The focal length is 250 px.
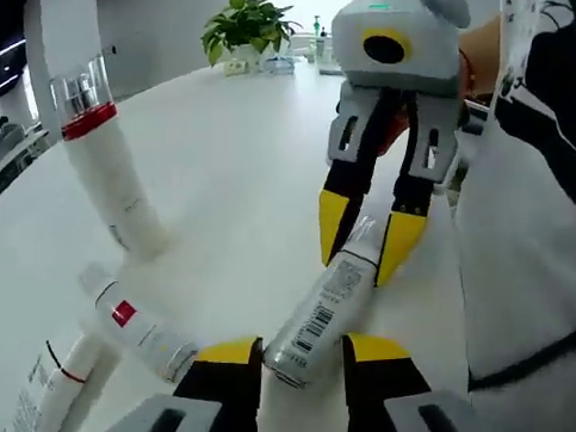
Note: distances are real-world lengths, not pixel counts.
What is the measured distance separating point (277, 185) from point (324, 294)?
0.153m

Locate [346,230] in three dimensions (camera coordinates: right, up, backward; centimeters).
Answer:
(3.9, -1.0, -16.4)

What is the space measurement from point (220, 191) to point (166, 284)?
119 mm

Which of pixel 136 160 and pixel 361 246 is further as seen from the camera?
pixel 136 160

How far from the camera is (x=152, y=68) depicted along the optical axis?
7.361ft

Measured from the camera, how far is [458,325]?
5.12 inches

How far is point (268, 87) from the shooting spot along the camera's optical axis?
628 mm

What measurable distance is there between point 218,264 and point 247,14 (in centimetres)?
99.3

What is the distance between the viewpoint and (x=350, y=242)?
0.521 feet

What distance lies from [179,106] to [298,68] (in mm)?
549

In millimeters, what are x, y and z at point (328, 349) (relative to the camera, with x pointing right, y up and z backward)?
(20, -67, -114)

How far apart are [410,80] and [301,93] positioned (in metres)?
0.480

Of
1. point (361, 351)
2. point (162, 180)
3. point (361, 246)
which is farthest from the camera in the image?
point (162, 180)

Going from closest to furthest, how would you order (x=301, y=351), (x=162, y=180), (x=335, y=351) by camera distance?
(x=301, y=351) < (x=335, y=351) < (x=162, y=180)

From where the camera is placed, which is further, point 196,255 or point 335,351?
point 196,255

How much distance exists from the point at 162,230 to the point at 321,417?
19.3cm

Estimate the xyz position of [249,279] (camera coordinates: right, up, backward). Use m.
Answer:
(-0.028, -0.046, -0.176)

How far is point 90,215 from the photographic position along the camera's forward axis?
0.252 m

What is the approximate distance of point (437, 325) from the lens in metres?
0.134

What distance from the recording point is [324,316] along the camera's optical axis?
4.80 inches

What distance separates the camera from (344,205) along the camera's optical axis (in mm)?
155

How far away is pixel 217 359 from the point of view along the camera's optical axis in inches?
3.11

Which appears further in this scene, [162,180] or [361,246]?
[162,180]
